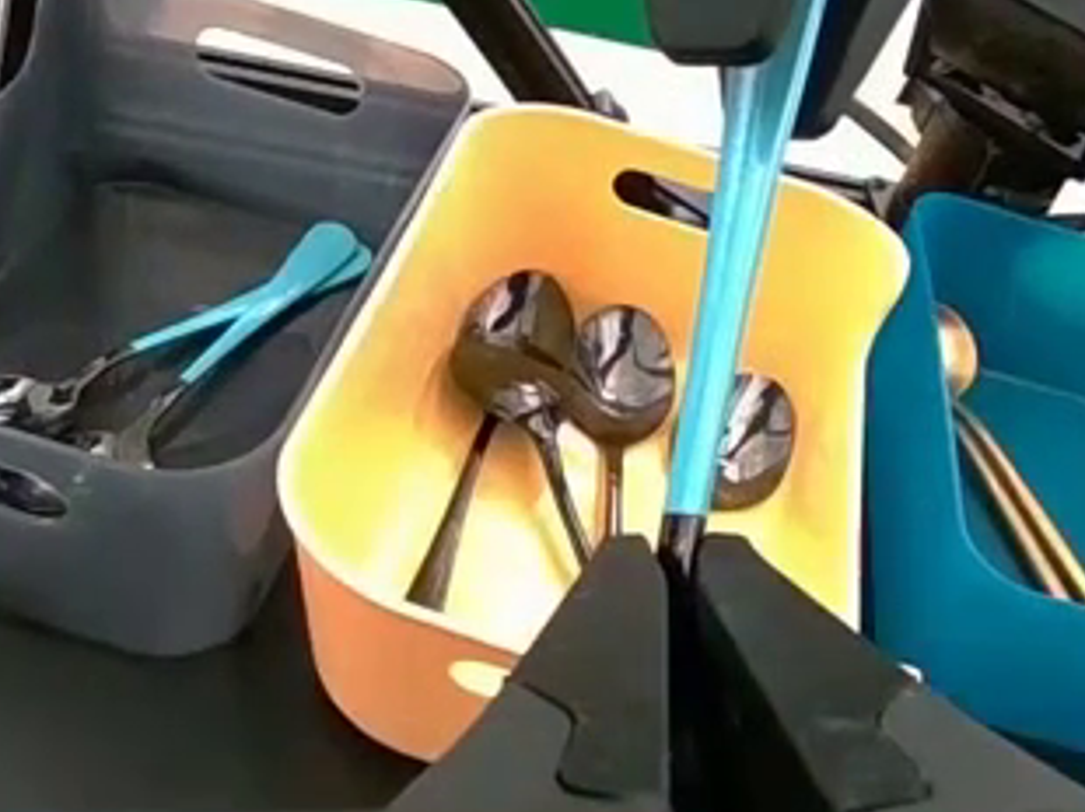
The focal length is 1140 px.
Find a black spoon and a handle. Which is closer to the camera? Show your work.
Black spoon: pixel (624, 365), depth ≈ 37.3 cm
Handle: pixel (439, 568), depth ≈ 32.4 cm
Comparison: 32.4 < 37.3
Closer to the camera: handle
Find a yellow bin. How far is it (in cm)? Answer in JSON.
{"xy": [523, 208], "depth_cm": 38.2}
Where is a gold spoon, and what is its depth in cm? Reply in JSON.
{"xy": [1023, 523], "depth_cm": 38.2}
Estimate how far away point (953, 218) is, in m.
0.425
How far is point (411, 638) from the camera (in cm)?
23.2
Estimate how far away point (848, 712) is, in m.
0.072
